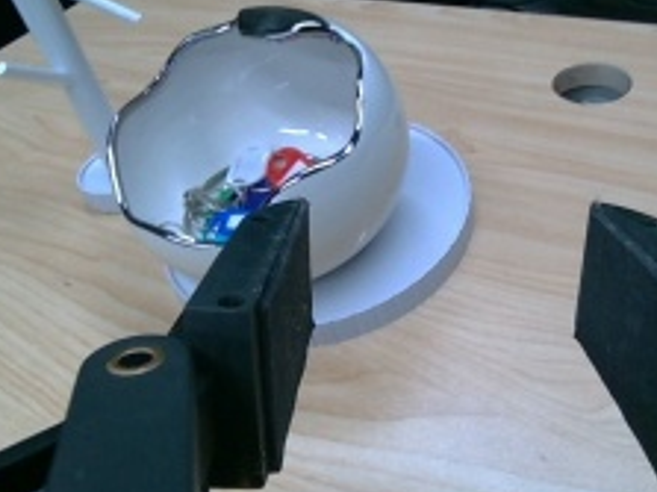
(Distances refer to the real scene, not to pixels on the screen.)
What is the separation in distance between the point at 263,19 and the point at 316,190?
89 millimetres

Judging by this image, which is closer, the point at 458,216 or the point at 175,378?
the point at 175,378

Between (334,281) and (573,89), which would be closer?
(334,281)

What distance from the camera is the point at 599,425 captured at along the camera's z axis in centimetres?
24.0

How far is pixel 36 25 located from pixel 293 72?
0.140 m

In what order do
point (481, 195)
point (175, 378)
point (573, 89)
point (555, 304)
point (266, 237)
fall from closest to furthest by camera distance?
point (175, 378) → point (266, 237) → point (555, 304) → point (481, 195) → point (573, 89)

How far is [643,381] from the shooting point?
81 mm

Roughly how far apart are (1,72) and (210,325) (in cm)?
30.3

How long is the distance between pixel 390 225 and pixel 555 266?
0.084 meters

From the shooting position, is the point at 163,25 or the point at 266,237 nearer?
the point at 266,237

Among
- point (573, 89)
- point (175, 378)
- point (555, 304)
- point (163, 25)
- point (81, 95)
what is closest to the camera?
point (175, 378)

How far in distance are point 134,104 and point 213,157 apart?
5.1 centimetres

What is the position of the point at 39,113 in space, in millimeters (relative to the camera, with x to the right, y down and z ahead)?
(-226, -106, 529)

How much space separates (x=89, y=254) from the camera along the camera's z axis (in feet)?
1.269

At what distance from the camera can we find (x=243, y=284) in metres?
0.081

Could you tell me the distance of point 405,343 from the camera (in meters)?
0.289

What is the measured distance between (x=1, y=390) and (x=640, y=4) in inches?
73.00

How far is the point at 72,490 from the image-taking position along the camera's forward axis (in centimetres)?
5.5

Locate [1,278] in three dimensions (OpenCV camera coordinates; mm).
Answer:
(-186, 18, 389)

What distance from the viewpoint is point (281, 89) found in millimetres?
336

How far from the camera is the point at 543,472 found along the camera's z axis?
9.17 inches

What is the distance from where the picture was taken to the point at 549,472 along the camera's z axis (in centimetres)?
23.2

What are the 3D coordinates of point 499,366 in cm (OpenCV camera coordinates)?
(7.3, 5.2, 26.9)
